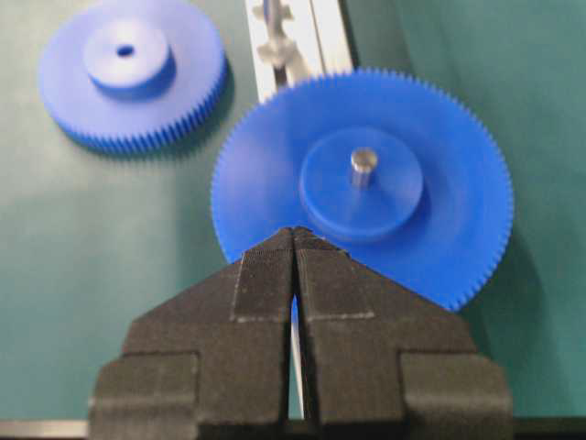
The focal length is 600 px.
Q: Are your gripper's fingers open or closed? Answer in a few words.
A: Closed, or nearly so
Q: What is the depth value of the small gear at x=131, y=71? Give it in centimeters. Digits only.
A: 33.9
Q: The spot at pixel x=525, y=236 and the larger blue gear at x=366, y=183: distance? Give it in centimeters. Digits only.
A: 10.6
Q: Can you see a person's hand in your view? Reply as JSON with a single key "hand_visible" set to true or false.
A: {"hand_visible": false}
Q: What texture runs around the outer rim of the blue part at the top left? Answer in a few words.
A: Fine, evenly spaced teeth
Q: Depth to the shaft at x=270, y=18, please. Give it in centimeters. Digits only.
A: 33.6
